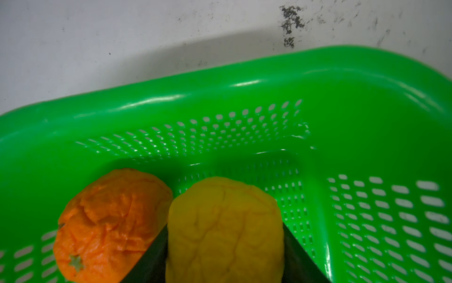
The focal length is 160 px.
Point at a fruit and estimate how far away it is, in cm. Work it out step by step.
Location: (226, 232)
Opposite edges: (168, 230), (283, 230)
Size in the image = 283 - 168 = 115 px
Real size ≈ 5.4 cm
Distance from the camera = focal length · real size / size in the image = 160 · 5.4 / 115 = 7.5 cm
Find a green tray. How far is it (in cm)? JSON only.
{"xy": [327, 126], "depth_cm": 10.7}
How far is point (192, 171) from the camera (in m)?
0.162
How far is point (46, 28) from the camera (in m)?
0.191
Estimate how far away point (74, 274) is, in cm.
9.2
